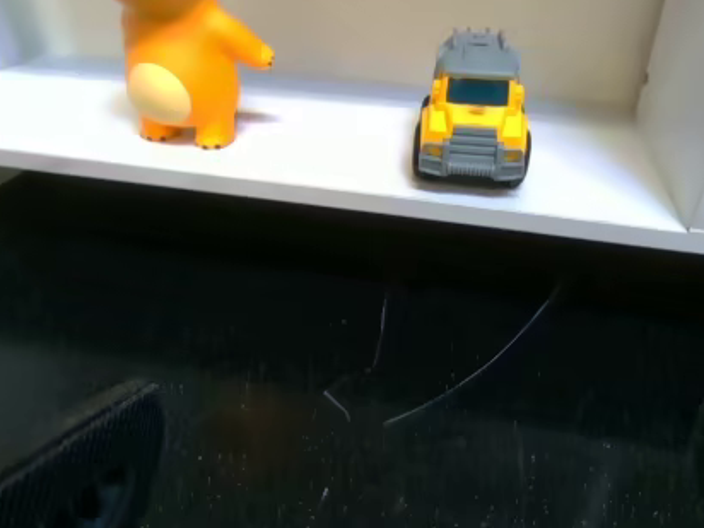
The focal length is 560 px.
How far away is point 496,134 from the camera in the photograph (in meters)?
0.28

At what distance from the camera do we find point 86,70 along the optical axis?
49.8 centimetres

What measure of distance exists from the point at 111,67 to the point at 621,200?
17.23 inches

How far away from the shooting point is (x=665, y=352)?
32.1 cm

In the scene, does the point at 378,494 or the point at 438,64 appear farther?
the point at 438,64

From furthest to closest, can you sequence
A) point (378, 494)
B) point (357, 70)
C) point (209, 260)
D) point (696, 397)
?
point (357, 70) > point (209, 260) > point (696, 397) > point (378, 494)

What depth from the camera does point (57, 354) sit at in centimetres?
33.6

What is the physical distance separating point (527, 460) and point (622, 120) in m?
0.27

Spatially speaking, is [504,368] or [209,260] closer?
[504,368]

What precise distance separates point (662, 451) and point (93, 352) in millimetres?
316

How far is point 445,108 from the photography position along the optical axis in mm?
286

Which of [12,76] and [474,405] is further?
[12,76]

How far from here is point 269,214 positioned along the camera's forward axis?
46.5cm

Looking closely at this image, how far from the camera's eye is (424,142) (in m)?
0.29

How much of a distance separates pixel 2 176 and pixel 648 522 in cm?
55.4

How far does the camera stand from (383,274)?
396 mm

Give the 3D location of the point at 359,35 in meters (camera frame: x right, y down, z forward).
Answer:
(0.007, -0.188, 0.451)

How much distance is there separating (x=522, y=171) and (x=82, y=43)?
0.45m

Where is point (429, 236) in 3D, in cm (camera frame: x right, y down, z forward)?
(6.2, -2.2, 43.2)

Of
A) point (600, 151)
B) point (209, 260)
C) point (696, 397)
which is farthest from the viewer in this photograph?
point (209, 260)

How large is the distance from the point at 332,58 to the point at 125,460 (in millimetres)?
431

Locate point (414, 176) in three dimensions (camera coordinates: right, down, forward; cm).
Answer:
(3.7, -5.1, 31.9)

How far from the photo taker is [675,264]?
39.3 centimetres
